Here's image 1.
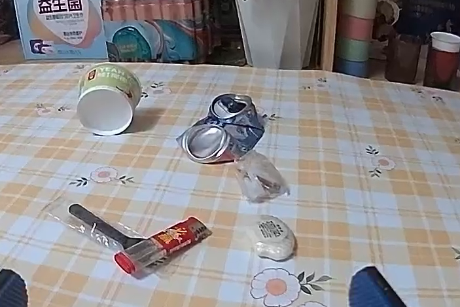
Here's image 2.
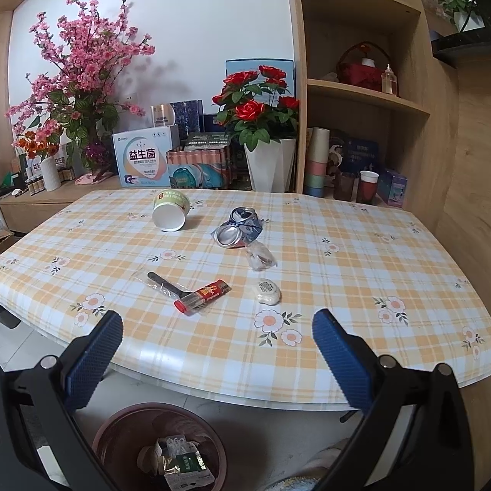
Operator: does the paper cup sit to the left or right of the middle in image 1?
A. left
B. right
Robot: A
